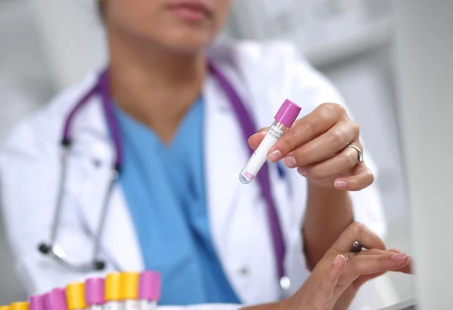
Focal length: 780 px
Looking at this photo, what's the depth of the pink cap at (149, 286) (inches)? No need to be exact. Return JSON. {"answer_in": 28}
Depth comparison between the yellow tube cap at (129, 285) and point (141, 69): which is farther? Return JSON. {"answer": "point (141, 69)"}
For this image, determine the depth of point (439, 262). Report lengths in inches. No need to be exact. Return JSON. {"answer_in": 23}
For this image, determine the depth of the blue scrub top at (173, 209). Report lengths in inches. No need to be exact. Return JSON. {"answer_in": 40}
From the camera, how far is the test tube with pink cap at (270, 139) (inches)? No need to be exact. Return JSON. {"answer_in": 26}
